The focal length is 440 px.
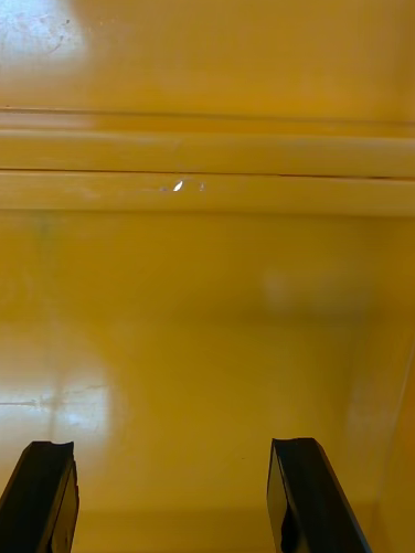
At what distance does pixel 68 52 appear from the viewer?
7.81 inches

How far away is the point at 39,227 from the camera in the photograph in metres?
0.228

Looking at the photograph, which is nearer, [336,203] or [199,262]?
[336,203]

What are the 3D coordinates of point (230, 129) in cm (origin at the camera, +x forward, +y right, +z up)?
(21.7, 1.1, 7.5)

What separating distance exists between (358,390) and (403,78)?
18.7 centimetres

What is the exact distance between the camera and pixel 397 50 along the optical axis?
8.48 inches

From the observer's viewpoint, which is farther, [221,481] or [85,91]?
[221,481]

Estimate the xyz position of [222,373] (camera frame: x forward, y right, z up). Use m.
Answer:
(0.275, 0.009, -0.060)

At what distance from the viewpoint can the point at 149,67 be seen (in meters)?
0.205

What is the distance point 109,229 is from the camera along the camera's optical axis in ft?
0.763

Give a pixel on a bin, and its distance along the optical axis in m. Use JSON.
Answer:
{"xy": [190, 350], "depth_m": 0.266}

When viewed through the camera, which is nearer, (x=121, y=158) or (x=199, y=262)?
(x=121, y=158)

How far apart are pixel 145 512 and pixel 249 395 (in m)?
0.118

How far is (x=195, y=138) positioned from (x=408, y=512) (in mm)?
283

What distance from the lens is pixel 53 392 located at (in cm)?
26.7

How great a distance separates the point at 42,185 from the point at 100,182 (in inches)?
0.88

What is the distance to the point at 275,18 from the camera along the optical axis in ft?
0.667

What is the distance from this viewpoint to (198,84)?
211mm
